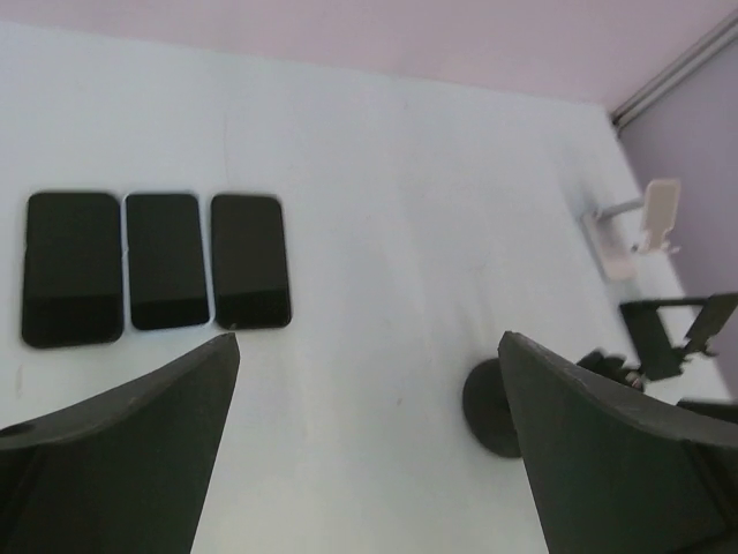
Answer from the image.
**quick check: the black phone seen at (167, 285) left or right of the tool tip
Reply in plain English.**
To bring the tool in line with the black phone seen at (167, 285), nudge it left.

**From the tips of the fingers, how far forward along the approach axis is the black phone seen at (167, 285)? Reply in plain English.**
The approach-axis offset between the TCP and the black phone seen at (167, 285) is 18.4 cm.

